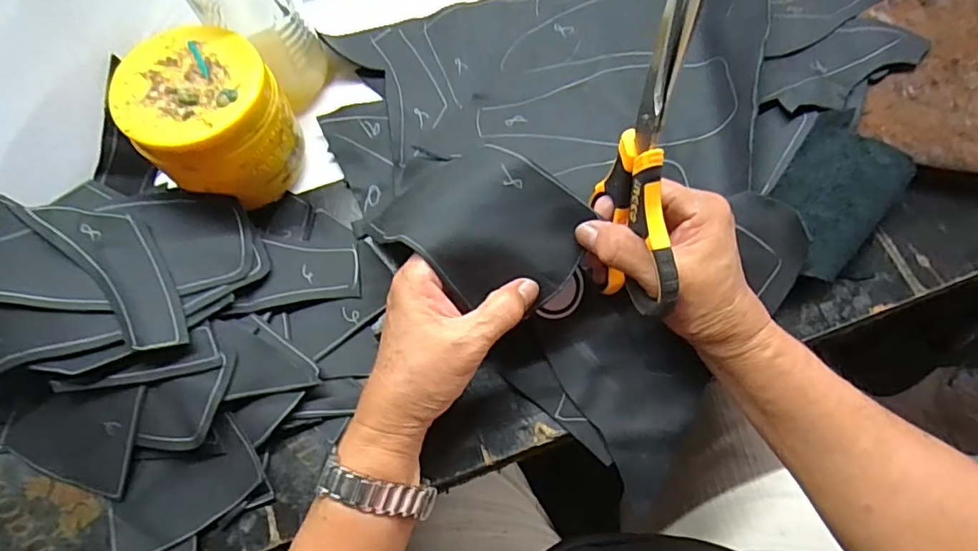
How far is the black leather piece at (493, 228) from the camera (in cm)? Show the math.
Opposite edges: (420, 176), (565, 285)
Real span ≈ 10.5 cm
Apparent span = √((565 − 420)² + (285 − 176)²) = 181 px
Focal length ≈ 550 px
Depth = focal length × real span / apparent span = 550 × 10.5 / 181 = 31.9 cm
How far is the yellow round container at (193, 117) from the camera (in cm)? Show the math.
Opposite edges: (110, 116), (295, 116)
Real span ≈ 12.5 cm
Apparent span = 295 − 110 = 185 px
Depth = focal length × real span / apparent span = 550 × 12.5 / 185 = 37.2 cm
